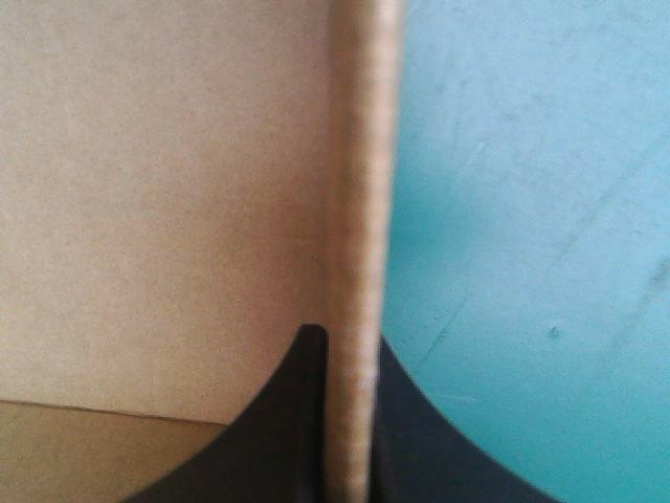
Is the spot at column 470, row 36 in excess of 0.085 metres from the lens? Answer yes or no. yes
